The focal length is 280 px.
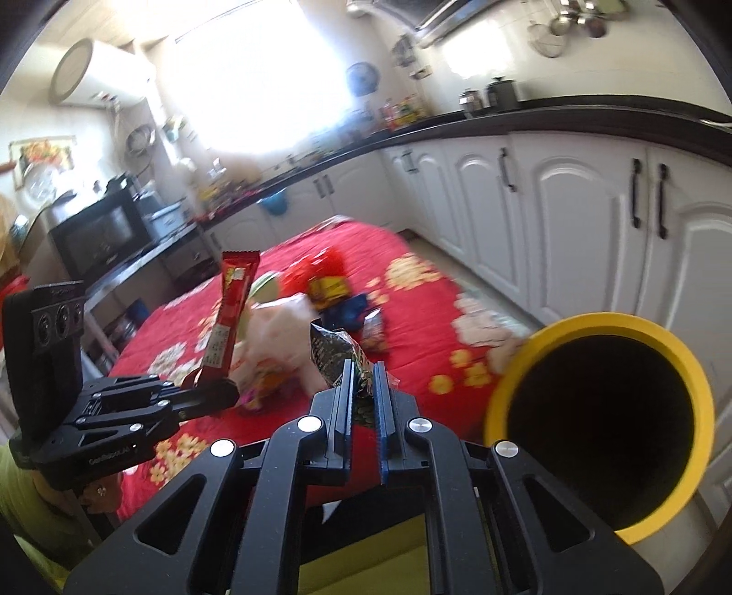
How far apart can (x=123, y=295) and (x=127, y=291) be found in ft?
0.17

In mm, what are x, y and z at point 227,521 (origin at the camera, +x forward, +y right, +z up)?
(46, -33, -53)

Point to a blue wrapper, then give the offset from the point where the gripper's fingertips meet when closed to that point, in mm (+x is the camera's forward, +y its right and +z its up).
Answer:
(346,314), offset (191, -22, 21)

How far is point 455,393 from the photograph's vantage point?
0.739ft

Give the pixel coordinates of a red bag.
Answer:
(320, 270)

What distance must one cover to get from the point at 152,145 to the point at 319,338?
7.430ft

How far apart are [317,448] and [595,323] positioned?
0.35m

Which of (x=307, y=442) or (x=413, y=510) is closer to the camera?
(x=307, y=442)

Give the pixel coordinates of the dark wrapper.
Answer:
(341,353)

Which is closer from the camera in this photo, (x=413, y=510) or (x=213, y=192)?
(x=413, y=510)

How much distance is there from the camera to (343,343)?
0.14 m

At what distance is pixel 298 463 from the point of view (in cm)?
6.3

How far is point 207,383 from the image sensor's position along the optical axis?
145mm

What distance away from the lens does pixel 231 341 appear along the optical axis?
0.15 meters

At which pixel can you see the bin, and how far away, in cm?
(503, 394), 24.4 cm

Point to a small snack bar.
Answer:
(373, 327)

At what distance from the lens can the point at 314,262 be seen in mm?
354

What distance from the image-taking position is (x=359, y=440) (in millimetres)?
210

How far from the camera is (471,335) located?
256mm

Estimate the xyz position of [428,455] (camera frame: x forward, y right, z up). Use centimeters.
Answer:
(6.7, 1.7, -4.2)

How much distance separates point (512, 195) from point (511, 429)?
66.4 centimetres

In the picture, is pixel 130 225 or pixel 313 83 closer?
pixel 130 225
